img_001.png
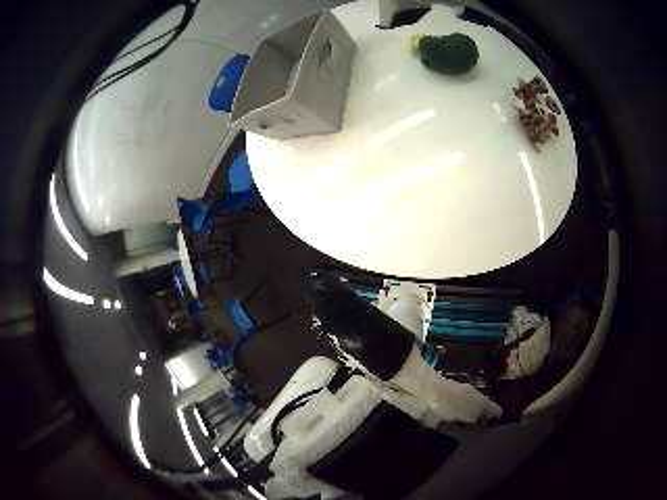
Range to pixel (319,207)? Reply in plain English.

About 37.4 cm.

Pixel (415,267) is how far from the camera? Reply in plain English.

I'd say 28.1 cm.

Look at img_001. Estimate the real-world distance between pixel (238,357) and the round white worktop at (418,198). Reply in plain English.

I'd say 536.9 cm.

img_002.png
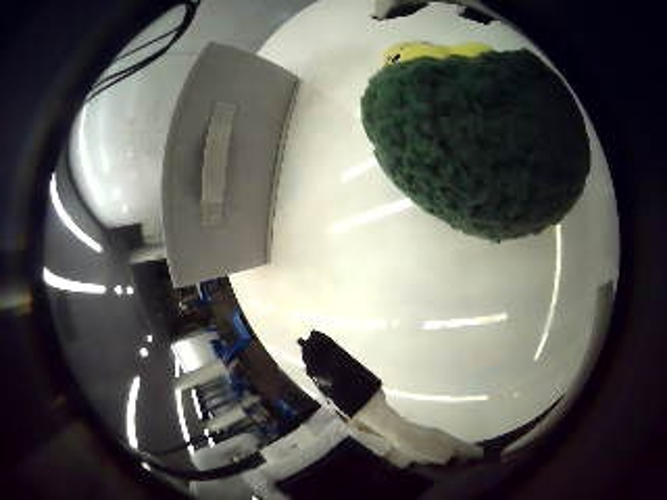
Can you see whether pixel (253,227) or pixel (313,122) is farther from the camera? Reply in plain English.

That's pixel (253,227).

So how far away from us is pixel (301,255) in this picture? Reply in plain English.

About 21.1 cm.

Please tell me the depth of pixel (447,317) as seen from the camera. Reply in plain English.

10.6 cm.

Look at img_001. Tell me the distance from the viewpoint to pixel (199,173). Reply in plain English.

207.5 cm, roughly.

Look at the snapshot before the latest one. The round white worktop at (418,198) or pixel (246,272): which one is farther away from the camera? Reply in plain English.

Pixel (246,272) lies farther out.

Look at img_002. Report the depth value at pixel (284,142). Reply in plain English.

Depth: 20.1 cm.

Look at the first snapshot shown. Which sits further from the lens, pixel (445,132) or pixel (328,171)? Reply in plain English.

The farther one is pixel (328,171).

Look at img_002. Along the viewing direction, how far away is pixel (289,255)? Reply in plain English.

It's 22.9 cm away.

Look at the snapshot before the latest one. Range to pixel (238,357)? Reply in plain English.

Roughly 339.9 cm from the viewpoint.

